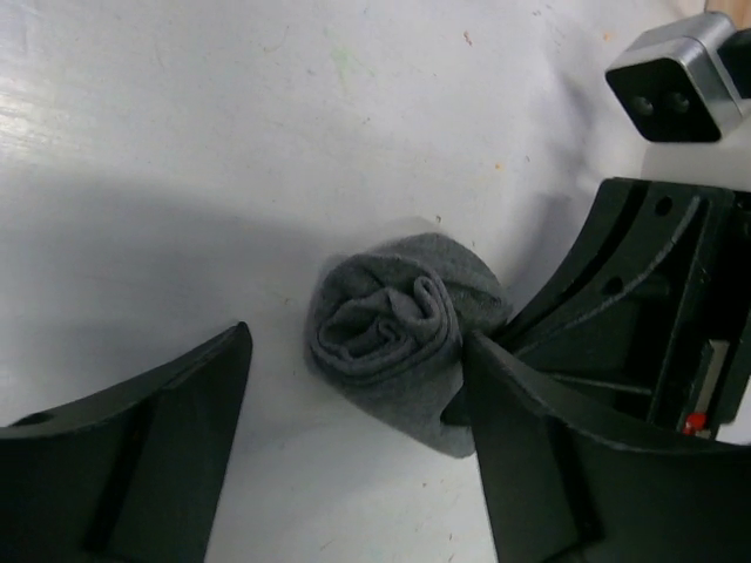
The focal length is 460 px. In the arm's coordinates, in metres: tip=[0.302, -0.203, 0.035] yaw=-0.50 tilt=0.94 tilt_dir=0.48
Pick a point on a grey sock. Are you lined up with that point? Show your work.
Grey sock: at (392, 311)
Where the gripper would land if lowered vertically: (328, 328)
Error right in the image ≈ 0.014 m
Error up in the image ≈ 0.008 m
Image right, in the arm's axes = (cos(yaw), sin(yaw)) = (cos(-0.50), sin(-0.50)) = (0.878, -0.479)
Image up, in the arm's axes = (-sin(yaw), cos(yaw)) = (0.479, 0.878)
Move = error right * image right + error up * image up = 0.014 * (0.878, -0.479) + 0.008 * (0.479, 0.878) = (0.016, 0.000) m
Target = tip + move = (0.302, -0.203) + (0.016, 0.000) = (0.318, -0.203) m
Distance to move = sqrt(0.016^2 + 0.000^2) = 0.016 m
Lined up (within 0.02 m)? 0.016 < 0.02, so yes
